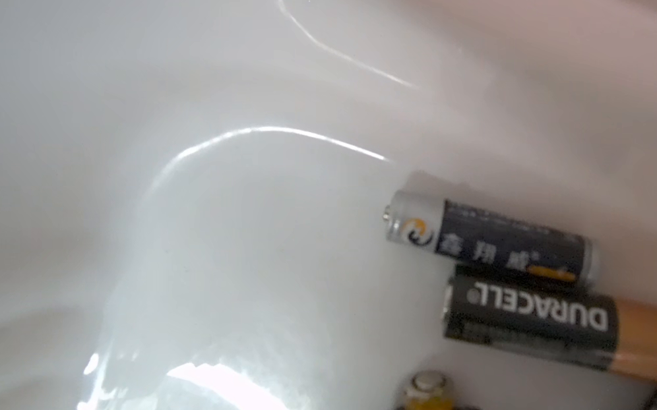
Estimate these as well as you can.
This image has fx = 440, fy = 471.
| estimated depth of the black Duracell seen at column 562, row 323 (mm) | 75 |
| Euclidean the spot at column 311, row 182–the spot at column 512, row 140 (mm) | 43 |
| distance the black Duracell seen at column 562, row 323 to the spot at column 647, row 192 (mm) | 34 |
| the spot at column 512, row 140 camera distance (mm) | 87 |
| the spot at column 647, row 192 z distance from camera (mm) | 82 |
| the spot at column 462, row 55 distance from lens (mm) | 88 |
| the spot at column 462, row 55 distance from the spot at column 238, row 108 (mm) | 47 |
